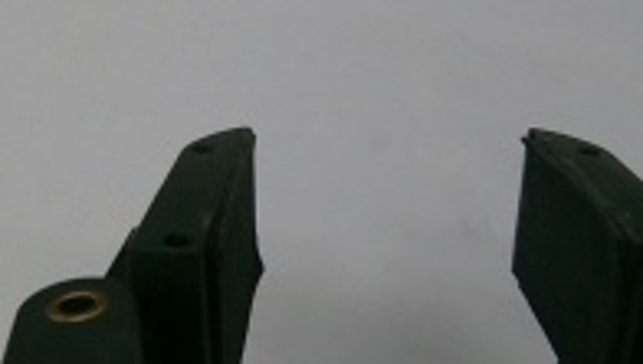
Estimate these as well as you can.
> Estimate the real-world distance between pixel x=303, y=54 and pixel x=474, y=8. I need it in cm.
They're about 5.2 cm apart.
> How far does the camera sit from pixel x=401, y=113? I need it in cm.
Its depth is about 17.7 cm.
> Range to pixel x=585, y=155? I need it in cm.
Roughly 9.1 cm.
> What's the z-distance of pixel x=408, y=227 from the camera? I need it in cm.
I'd estimate 15.4 cm.
